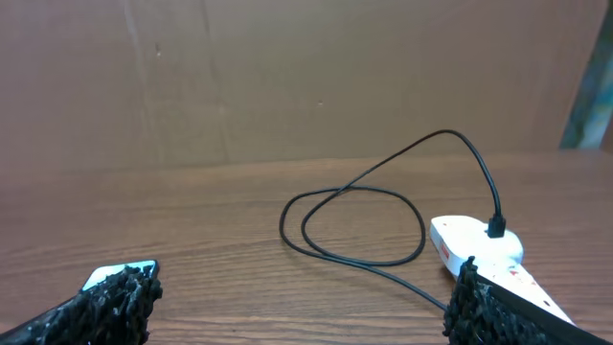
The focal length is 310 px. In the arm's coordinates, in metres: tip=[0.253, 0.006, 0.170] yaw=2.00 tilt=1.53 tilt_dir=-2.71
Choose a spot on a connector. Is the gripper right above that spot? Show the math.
Connector: at (496, 225)
Going straight down, the gripper lands: below the picture
Gap right in the picture ≈ 0.175 m
Gap up in the picture ≈ 0.169 m
Picture right, in the arm's axes = (cos(yaw), sin(yaw)) = (cos(2.00), sin(2.00)) = (-0.416, 0.909)
Picture up, in the arm's axes = (-sin(yaw), cos(yaw)) = (-0.909, -0.416)
Move = gap right * picture right + gap up * picture up = 0.175 * (-0.416, 0.909) + 0.169 * (-0.909, -0.416) = (-0.226, 0.089) m
Target = tip + move = (0.253, 0.006) + (-0.226, 0.089) = (0.027, 0.095) m
Length of the move = sqrt((-0.226)^2 + 0.089^2) = 0.243 m
Lined up (within 0.02 m)? 0.243 >= 0.02, so no
